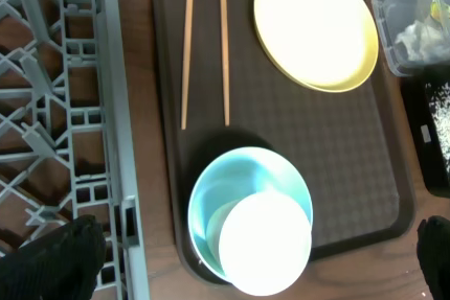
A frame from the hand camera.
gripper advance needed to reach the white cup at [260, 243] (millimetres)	116
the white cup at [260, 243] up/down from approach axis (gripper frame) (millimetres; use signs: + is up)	-126
